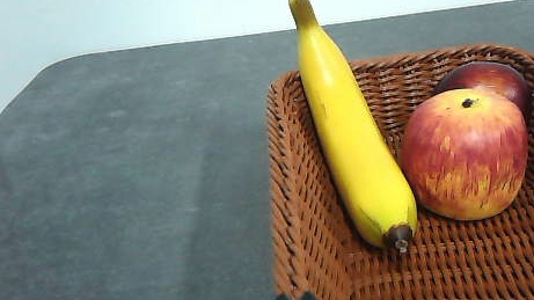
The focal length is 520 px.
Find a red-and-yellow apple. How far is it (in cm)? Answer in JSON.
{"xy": [463, 152], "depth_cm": 27.9}
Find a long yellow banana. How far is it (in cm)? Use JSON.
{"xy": [375, 192], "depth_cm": 27.5}
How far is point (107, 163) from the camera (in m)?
0.44
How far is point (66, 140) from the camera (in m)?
0.48
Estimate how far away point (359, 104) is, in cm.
34.4
